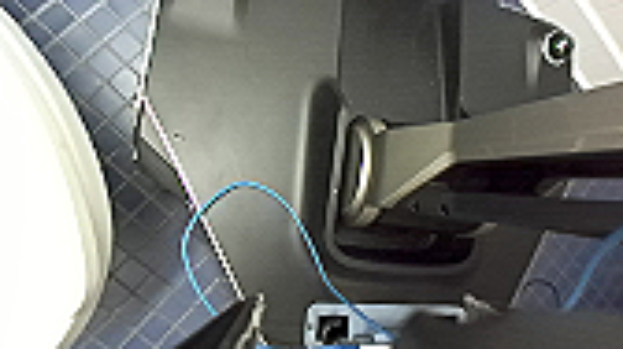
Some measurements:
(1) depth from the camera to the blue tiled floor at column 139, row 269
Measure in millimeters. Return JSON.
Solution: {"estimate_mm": 665}
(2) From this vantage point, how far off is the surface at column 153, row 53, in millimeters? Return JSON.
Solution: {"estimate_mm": 381}
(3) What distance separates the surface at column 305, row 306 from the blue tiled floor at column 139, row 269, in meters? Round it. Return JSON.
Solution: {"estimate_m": 0.43}
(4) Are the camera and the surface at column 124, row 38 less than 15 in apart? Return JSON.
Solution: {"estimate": false}
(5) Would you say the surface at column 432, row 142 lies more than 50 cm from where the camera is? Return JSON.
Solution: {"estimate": false}
